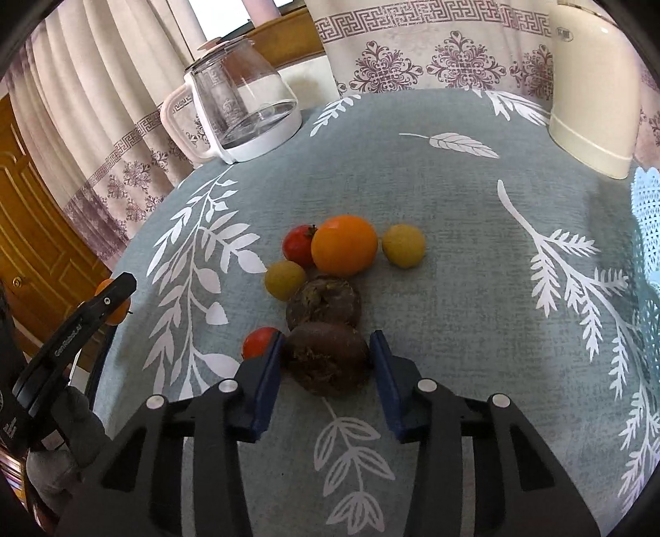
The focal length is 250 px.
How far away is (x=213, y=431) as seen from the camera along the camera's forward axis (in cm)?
5.4

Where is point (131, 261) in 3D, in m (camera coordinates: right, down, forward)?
(-0.279, -0.016, 0.283)

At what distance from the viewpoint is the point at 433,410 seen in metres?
0.062

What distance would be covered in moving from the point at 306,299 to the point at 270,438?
7.9 cm

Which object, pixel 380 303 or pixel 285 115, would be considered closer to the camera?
pixel 380 303

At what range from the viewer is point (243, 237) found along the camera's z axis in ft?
0.720

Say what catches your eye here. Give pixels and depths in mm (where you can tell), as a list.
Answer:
- glass kettle [243, 112]
- orange [345, 245]: 138 mm
- dark wrinkled fruit [328, 358]: 100 mm
- tomato [299, 246]: 160 mm
- worktop [454, 248]: 143 mm

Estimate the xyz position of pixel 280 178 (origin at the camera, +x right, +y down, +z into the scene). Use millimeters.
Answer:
(-51, -103, 262)

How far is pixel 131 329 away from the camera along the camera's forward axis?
8.00 inches

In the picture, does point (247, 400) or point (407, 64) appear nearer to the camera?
point (247, 400)

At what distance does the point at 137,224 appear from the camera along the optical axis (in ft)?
3.222

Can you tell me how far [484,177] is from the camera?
0.166m

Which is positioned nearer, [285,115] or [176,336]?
[176,336]

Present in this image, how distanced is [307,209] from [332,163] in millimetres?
70

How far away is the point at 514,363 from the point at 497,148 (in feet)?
0.657

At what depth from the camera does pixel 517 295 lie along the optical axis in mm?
111

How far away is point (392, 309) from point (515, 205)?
0.395ft

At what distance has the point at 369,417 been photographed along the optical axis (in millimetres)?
105
